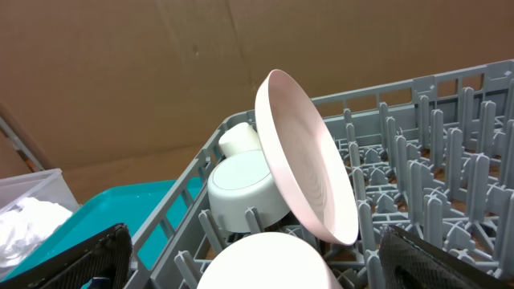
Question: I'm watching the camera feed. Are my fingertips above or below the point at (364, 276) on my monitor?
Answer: above

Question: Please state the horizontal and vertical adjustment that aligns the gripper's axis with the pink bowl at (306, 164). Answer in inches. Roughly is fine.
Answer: right: 2 and down: 3

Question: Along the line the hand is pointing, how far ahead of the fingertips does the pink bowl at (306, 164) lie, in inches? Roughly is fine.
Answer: 7

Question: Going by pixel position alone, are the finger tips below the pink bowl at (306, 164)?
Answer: yes

